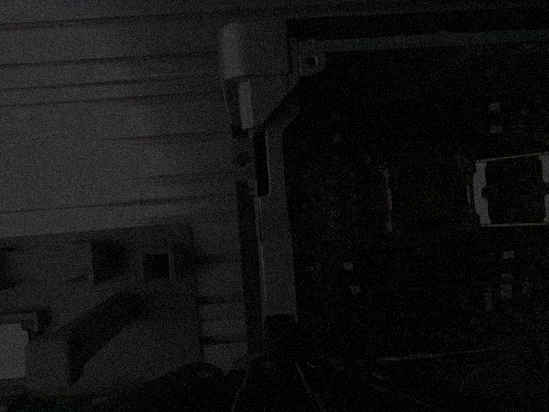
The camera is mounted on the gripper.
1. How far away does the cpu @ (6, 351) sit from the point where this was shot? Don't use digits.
Thirty-four centimetres.
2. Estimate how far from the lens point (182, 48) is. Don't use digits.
Thirty-seven centimetres.
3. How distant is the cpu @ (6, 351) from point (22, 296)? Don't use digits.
Five centimetres.
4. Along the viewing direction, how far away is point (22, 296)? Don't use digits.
Thirty-five centimetres.
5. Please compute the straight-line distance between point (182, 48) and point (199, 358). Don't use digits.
Thirty centimetres.
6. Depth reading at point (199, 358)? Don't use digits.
Thirty-six centimetres.
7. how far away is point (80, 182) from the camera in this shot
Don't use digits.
Thirty-six centimetres.
